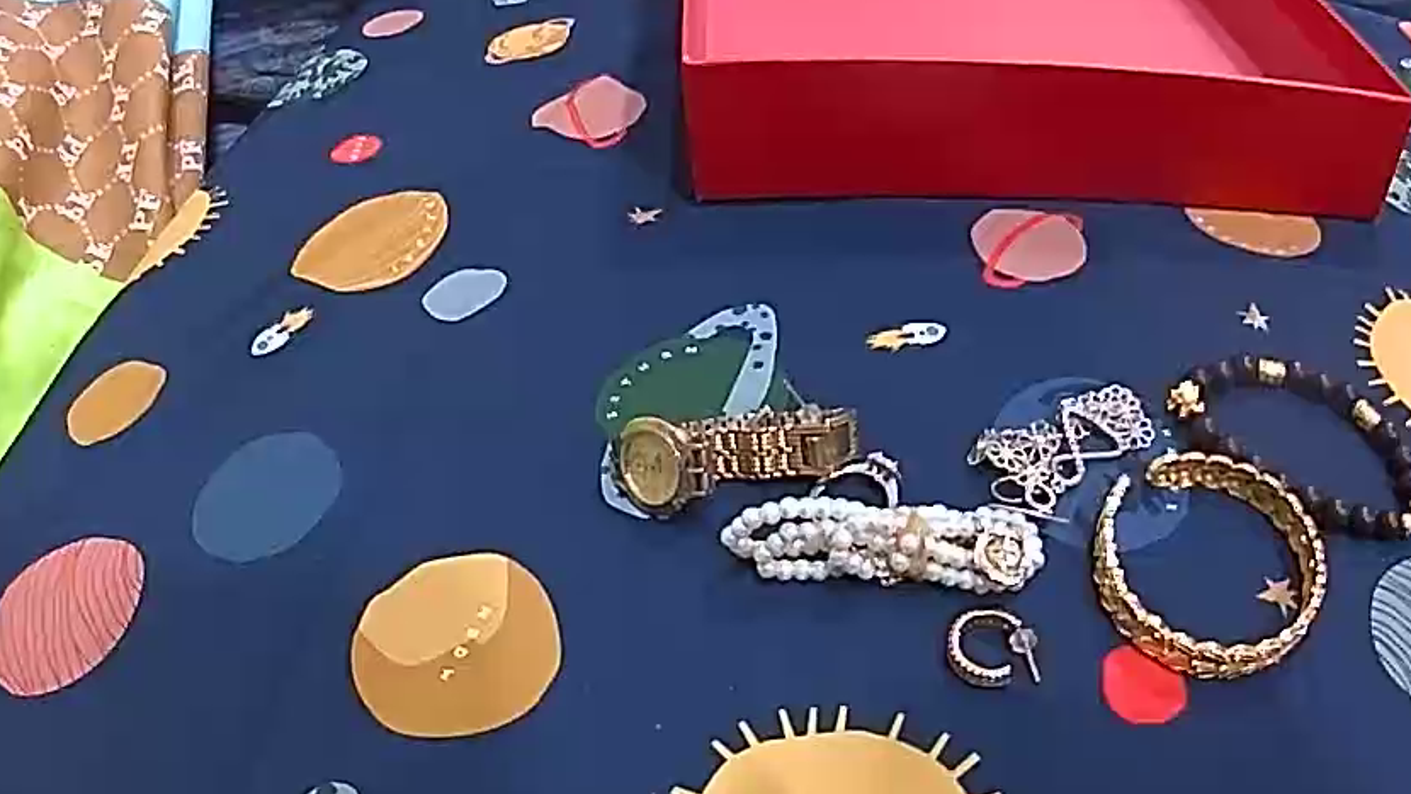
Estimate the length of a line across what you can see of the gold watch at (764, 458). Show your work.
Physical size ≈ 5.5 cm
Opposite edges: (616, 468), (856, 453)
Apparent size = √((856 − 616)² + (468 − 453)²) = 240 px
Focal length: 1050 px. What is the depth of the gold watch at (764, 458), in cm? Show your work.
Distance from the camera = focal length × physical size / apparent size = 1050 × 5.5 / 240 = 24.1 cm
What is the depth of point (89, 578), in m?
0.247
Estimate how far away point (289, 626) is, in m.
0.230
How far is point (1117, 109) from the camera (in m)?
0.267
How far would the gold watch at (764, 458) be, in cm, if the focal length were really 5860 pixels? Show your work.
Distance from the camera = focal length × physical size / apparent size = 5860 × 5.5 / 240 = 134.3 cm
